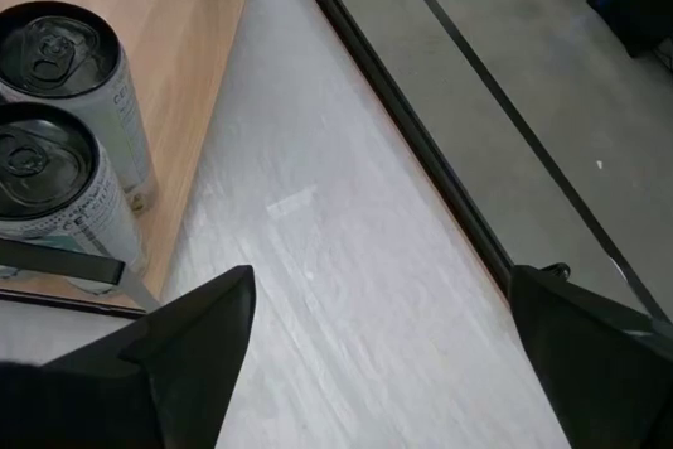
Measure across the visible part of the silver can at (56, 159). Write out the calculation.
Physical size: about 5.7 cm
Endpoints: (36, 242), (68, 114)
Apparent size = sqrt((68 - 36)^2 + (242 - 114)^2) = 132 px
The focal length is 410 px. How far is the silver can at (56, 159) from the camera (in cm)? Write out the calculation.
Distance = focal length * physical size / apparent size = 410 * 5.7 / 132 = 17.7 cm
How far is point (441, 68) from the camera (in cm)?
179.8
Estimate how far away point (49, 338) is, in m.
0.313
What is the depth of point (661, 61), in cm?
233.5
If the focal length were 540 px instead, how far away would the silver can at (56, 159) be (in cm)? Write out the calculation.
Distance = focal length * physical size / apparent size = 540 * 5.7 / 132 = 23.3 cm
